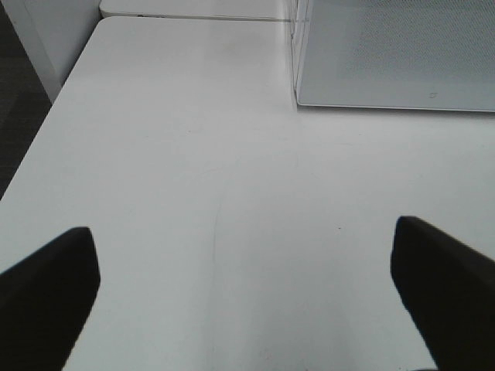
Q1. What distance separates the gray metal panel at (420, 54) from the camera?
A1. Around 46 cm.

